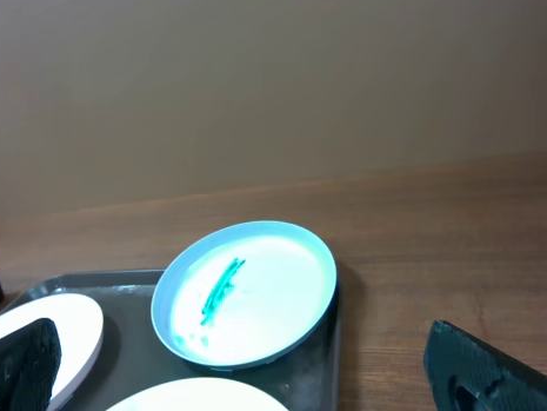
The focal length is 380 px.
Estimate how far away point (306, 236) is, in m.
0.41
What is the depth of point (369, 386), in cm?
27.5
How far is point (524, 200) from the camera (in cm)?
43.3
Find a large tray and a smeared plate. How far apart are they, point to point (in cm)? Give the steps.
Large tray: pixel (137, 364), depth ~ 34.9 cm
Smeared plate: pixel (237, 310), depth ~ 36.7 cm
Offset across the image ~ 10.2 cm
Depth offset = 36.7 - 34.9 = 1.8 cm
Total distance = sqrt(offset across the image**2 + depth offset**2) = sqrt(10.2**2 + 1.8**2) = 10.4 cm
